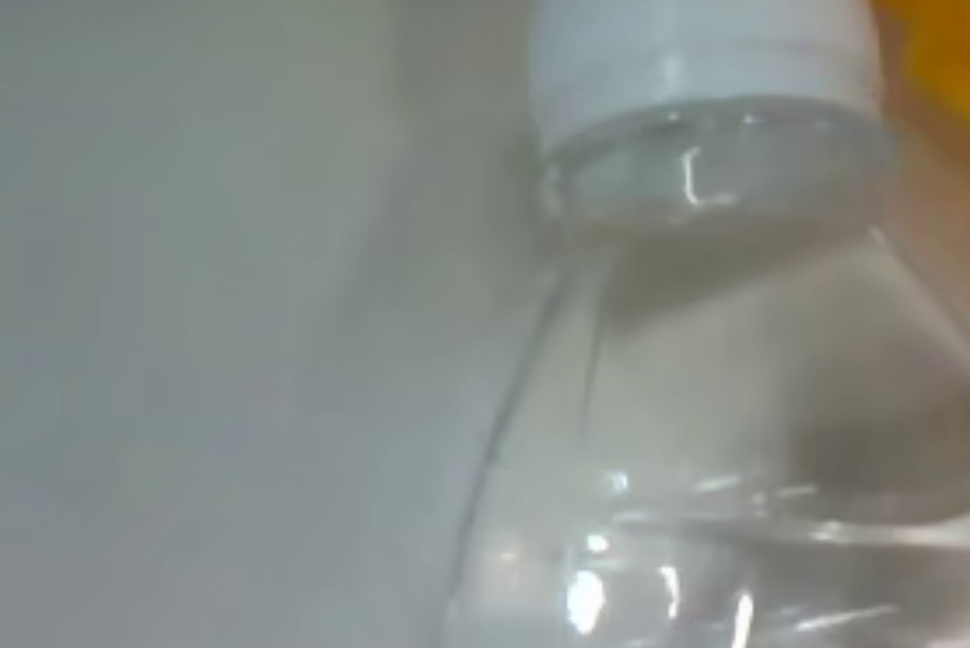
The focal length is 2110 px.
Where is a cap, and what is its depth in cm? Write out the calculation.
Position in the image: (705, 12)
Edges: (533, 52), (871, 12)
Size in the image = sqrt((871 - 533)^2 + (52 - 12)^2) = 340 px
True size: about 3.0 cm
Distance from the camera = focal length * true size / size in the image = 2110 * 3.0 / 340 = 18.6 cm
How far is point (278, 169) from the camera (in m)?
0.225
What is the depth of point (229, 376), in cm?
21.7
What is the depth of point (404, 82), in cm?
22.8
